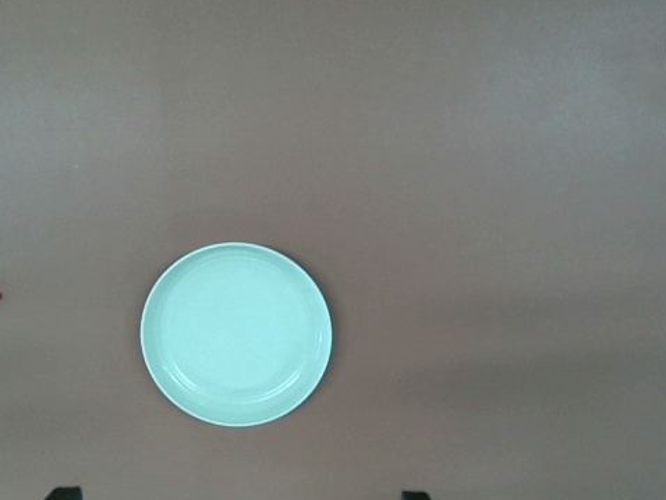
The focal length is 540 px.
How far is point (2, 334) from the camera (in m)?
0.588
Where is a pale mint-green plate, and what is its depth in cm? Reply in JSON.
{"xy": [237, 322], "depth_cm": 57.8}
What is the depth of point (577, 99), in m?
0.531
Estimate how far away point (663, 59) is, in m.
0.523
